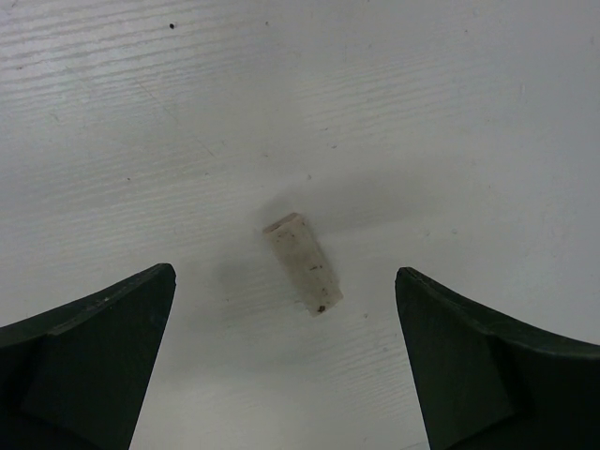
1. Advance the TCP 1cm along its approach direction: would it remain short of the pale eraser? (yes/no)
Yes
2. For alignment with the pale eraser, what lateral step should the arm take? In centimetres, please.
Right by 0.6cm
